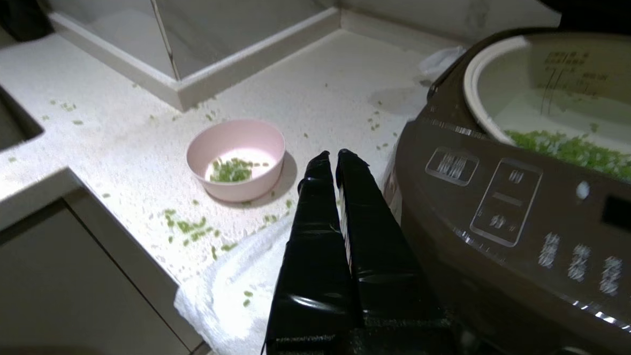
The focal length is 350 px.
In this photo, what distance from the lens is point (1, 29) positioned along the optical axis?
0.771 metres

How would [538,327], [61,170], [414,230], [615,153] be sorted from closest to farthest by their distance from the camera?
[538,327], [414,230], [615,153], [61,170]

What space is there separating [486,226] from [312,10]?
64.5cm

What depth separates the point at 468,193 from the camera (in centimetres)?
16.6

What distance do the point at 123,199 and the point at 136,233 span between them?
6.2 cm

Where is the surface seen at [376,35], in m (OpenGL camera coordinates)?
(0.122, 0.287, -0.698)

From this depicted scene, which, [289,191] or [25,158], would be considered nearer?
[289,191]

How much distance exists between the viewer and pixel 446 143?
0.187m

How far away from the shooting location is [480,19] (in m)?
0.576

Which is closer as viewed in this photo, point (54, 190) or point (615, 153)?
point (615, 153)

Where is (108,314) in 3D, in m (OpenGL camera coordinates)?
(-0.395, -0.261, -0.649)

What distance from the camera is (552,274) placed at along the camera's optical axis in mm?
136

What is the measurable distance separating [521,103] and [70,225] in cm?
61.8

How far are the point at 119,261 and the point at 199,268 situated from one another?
360mm

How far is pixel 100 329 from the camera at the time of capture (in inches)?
25.62

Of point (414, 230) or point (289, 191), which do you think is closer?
point (414, 230)

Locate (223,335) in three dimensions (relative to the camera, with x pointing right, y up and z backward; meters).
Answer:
(-0.079, -0.137, -0.296)

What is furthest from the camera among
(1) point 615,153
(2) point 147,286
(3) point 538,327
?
(2) point 147,286

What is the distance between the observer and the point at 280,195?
41.4 centimetres

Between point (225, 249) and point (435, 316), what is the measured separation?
1.045 feet

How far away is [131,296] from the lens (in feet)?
2.210

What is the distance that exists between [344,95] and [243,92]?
0.168 m

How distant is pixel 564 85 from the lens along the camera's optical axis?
357 millimetres
